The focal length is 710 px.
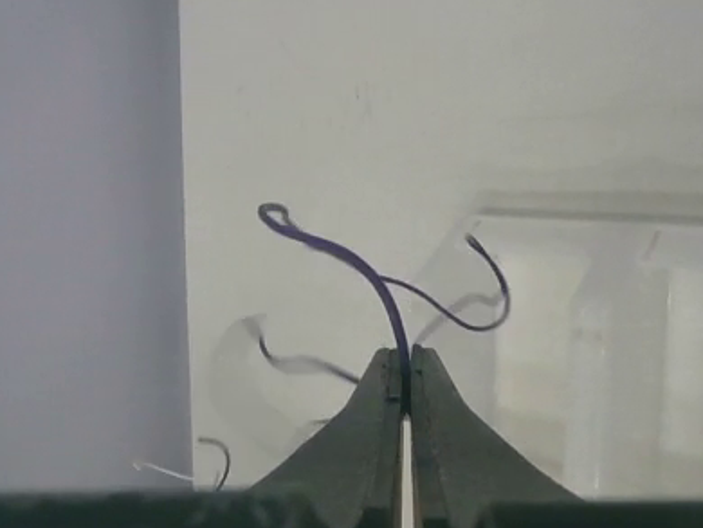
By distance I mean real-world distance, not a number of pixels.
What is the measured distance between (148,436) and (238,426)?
0.177m

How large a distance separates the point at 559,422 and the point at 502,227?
0.135m

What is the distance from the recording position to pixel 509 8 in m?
0.464

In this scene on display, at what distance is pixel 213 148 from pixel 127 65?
6.34 inches

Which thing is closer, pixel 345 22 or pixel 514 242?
pixel 514 242

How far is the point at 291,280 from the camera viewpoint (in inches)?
25.50

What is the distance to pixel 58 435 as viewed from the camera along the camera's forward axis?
76.9 centimetres

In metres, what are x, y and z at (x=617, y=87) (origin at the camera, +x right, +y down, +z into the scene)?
(0.161, -0.107, 0.413)

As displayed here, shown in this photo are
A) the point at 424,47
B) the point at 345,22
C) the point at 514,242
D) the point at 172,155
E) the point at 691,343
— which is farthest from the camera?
the point at 172,155

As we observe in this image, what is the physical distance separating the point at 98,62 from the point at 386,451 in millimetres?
767

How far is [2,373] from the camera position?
72.5 cm

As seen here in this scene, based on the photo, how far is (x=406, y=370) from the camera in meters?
0.126

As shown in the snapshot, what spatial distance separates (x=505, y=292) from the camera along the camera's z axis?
1.567 ft

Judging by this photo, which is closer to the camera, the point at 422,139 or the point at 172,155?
the point at 422,139

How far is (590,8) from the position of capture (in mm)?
423

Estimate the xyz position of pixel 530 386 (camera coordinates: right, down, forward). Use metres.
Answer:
(0.122, 0.083, 0.468)

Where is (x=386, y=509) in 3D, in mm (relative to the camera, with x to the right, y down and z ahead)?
(4, 24, 69)

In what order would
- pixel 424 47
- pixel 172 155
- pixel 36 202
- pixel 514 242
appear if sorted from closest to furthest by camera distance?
pixel 514 242 < pixel 424 47 < pixel 36 202 < pixel 172 155

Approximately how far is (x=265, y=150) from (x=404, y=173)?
173mm

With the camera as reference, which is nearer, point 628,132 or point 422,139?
point 628,132

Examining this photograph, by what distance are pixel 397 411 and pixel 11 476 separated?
2.462 feet

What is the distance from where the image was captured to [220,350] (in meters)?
0.739

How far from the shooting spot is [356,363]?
0.594 meters
